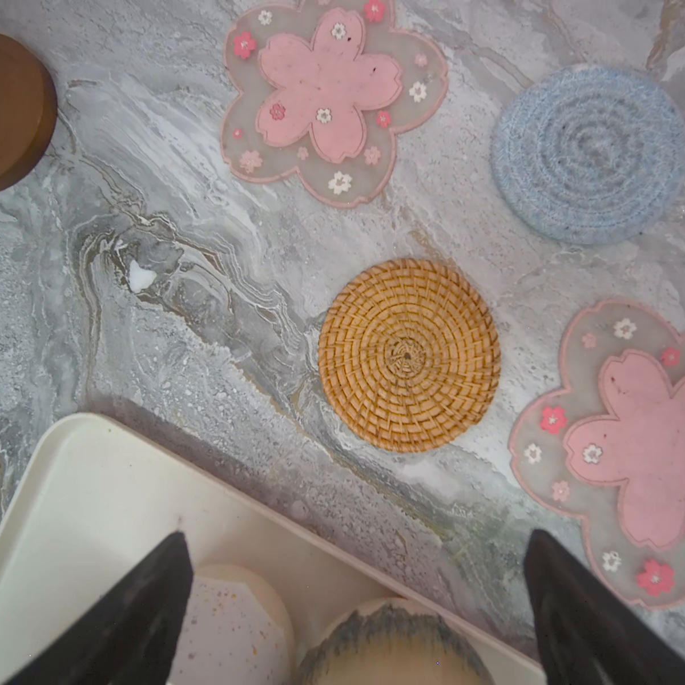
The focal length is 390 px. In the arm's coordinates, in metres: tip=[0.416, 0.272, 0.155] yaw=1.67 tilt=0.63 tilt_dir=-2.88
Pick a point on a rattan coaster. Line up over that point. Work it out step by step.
Rattan coaster: pixel (409, 355)
Where the gripper would land: (376, 460)
Gap right in the image ~ 0.021 m
Gap up in the image ~ 0.058 m
Image right, in the arm's axes = (cos(yaw), sin(yaw)) = (cos(1.67), sin(1.67)) = (-0.099, 0.995)
Image up, in the arm's axes = (-sin(yaw), cos(yaw)) = (-0.995, -0.099)
Move = gap right * image right + gap up * image up = 0.021 * (-0.099, 0.995) + 0.058 * (-0.995, -0.099) = (-0.060, 0.015) m
Target = tip + move = (0.416, 0.272) + (-0.060, 0.015) = (0.356, 0.287) m
Length of the move = sqrt((-0.060)**2 + 0.015**2) = 0.062 m
Lined up already (within 0.02 m)? 0.062 >= 0.02, so no
